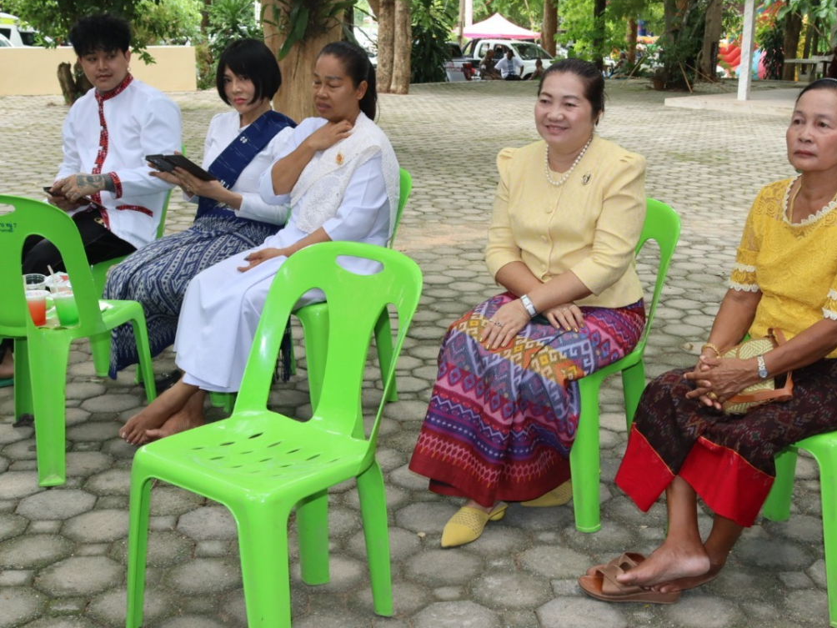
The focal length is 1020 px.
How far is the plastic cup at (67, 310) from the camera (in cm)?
354.5
